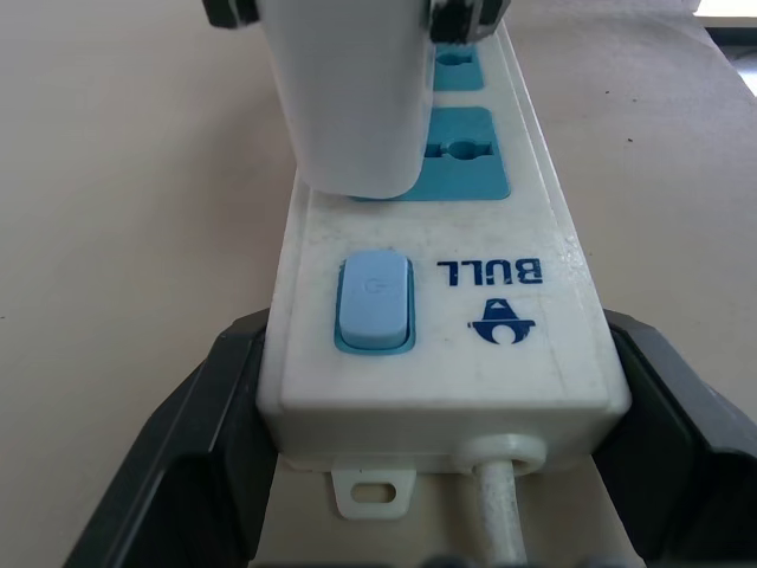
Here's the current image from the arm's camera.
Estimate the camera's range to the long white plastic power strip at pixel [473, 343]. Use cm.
roughly 7.5 centimetres
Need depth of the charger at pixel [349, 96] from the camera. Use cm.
roughly 7.0 centimetres
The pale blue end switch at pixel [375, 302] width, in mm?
roughly 11 millimetres
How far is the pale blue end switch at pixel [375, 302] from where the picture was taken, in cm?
roughly 7.6 centimetres
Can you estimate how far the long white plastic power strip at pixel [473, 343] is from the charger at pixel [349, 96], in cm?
roughly 4.3 centimetres
